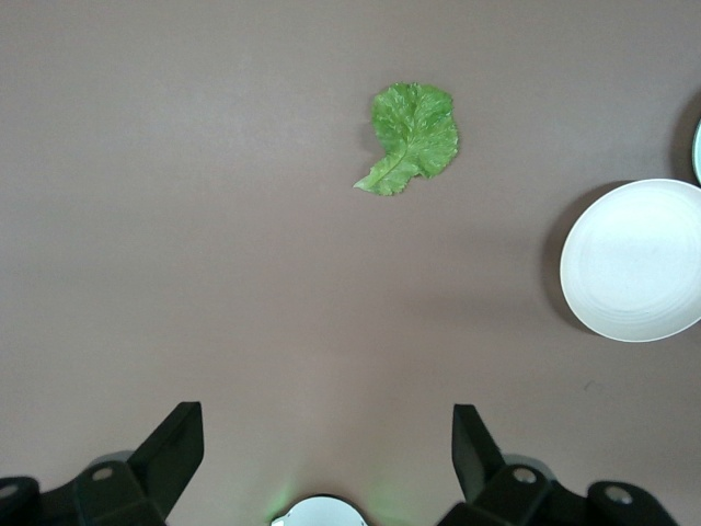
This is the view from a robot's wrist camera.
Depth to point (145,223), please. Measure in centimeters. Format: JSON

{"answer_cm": 63.3}

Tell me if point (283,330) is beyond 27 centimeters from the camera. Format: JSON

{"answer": true}

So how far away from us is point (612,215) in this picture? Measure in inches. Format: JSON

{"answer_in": 22.6}

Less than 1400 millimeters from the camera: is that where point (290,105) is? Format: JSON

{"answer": true}

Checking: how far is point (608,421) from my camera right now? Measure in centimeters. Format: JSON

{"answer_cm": 64.9}

